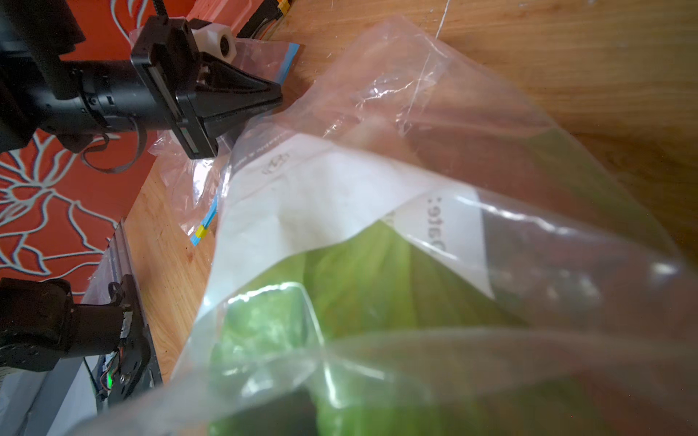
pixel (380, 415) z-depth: 2.4 in
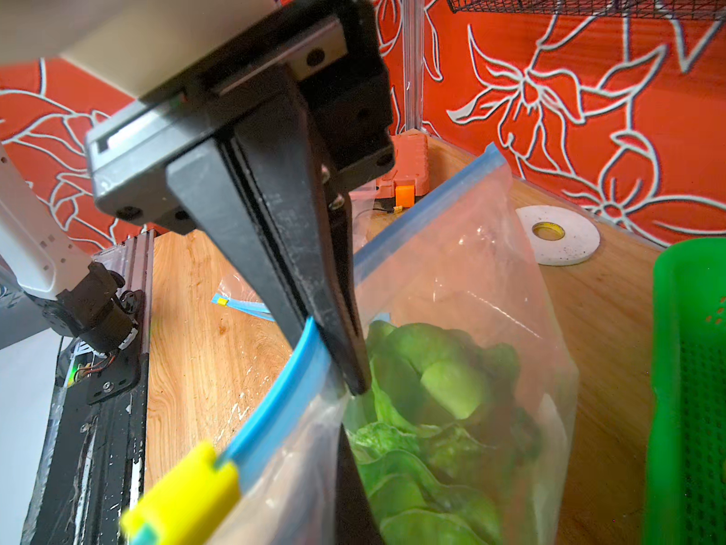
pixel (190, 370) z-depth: 16.1 in
